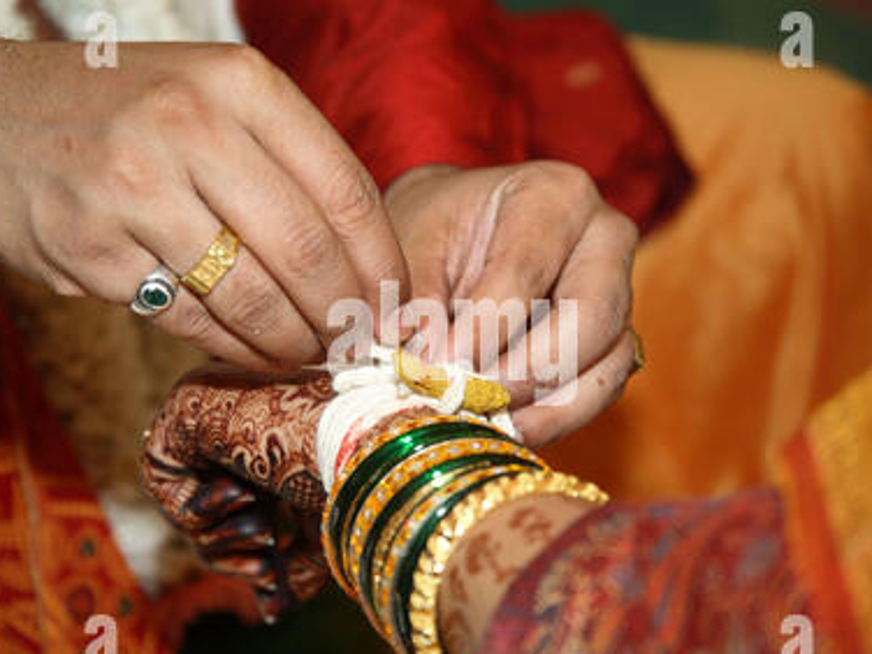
**Would you say the gold ring at 214,263 sits under 10 in away from the camera? (Y/N)**
N

**Which has the larger depth value, the white thread at 381,404 or the point at 638,583?**
the white thread at 381,404

**Could you check if the gold bangle at 446,548 is closer to the camera than 32 in? (Y/N)**
Y

**Compute the norm of the vector from the gold bangle at 446,548 to the gold ring at 214,263. Report lengths in inches.**
4 in

